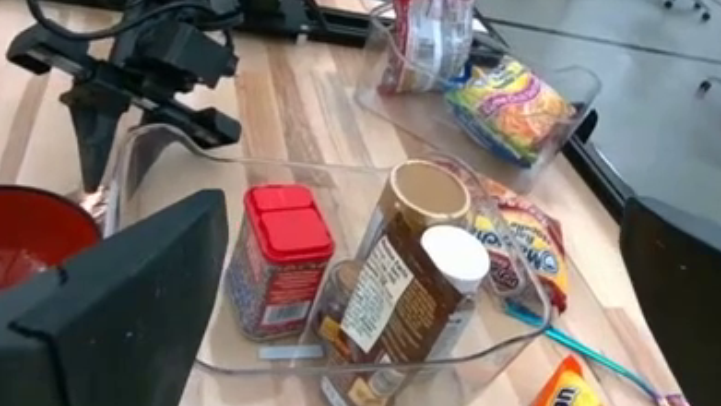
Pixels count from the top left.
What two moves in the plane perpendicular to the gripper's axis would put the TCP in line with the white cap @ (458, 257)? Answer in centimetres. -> It's 4.1cm to the right and 15.4cm down.
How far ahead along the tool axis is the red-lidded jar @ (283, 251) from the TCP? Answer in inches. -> Approx. 8.5in.
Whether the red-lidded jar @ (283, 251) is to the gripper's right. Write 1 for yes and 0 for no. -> 0
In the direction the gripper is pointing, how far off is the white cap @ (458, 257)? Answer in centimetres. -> Around 21.8cm forward.
